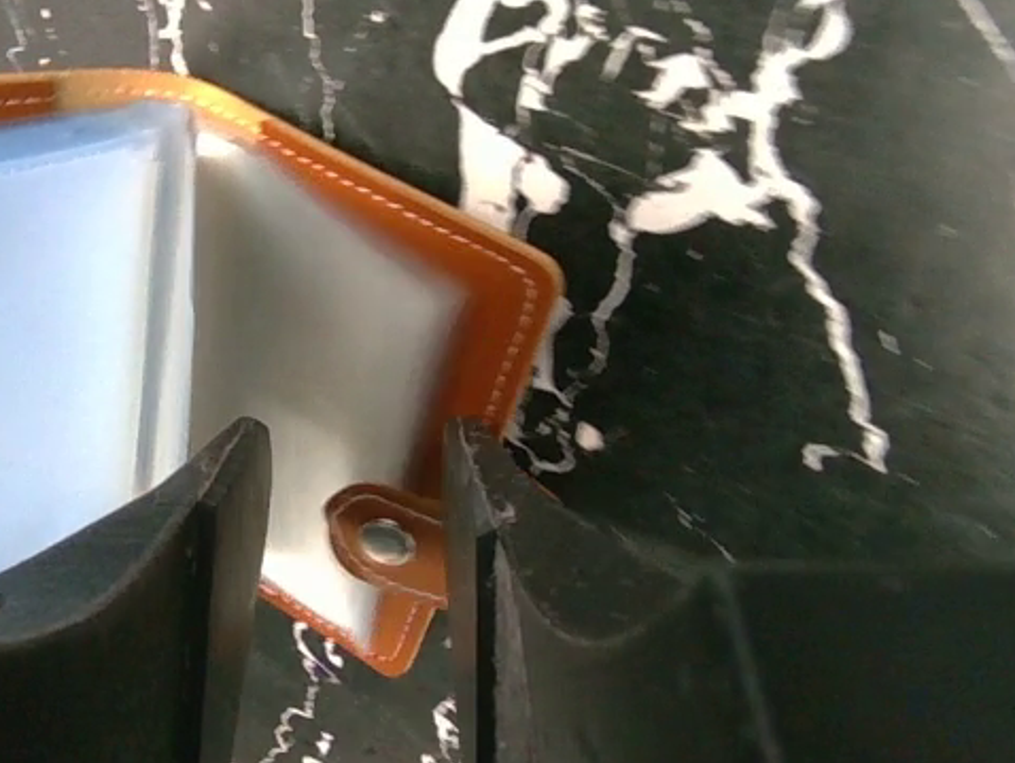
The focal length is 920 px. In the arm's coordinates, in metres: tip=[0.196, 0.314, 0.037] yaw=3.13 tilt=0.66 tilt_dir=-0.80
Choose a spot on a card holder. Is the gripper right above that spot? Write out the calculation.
Card holder: pixel (368, 300)
Going straight down, the gripper lands at: (377, 415)
Error right in the picture ~ -0.002 m
Error up in the picture ~ 0.020 m
Picture right, in the arm's axes = (cos(yaw), sin(yaw)) = (cos(3.13), sin(3.13)) = (-1.000, 0.012)
Picture up, in the arm's axes = (-sin(yaw), cos(yaw)) = (-0.012, -1.000)
Move = error right * picture right + error up * picture up = -0.002 * (-1.000, 0.012) + 0.020 * (-0.012, -1.000) = (0.002, -0.020) m
New position = tip + move = (0.196, 0.314) + (0.002, -0.020) = (0.198, 0.294) m
Distance to move = sqrt(0.002**2 + (-0.020)**2) = 0.02010 m
Lined up (within 0.02 m)? 0.02010 >= 0.02, so no
